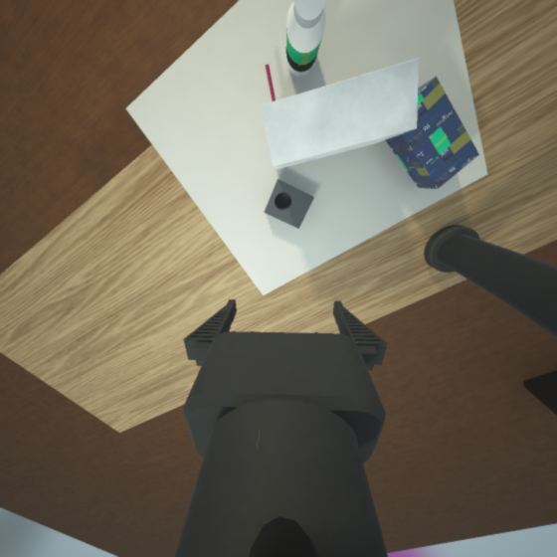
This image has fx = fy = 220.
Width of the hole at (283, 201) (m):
0.029 meters
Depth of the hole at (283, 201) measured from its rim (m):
0.023 meters
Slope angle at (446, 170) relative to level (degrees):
0 degrees
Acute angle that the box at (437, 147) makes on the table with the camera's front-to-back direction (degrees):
47 degrees
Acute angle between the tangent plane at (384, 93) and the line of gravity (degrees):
90 degrees
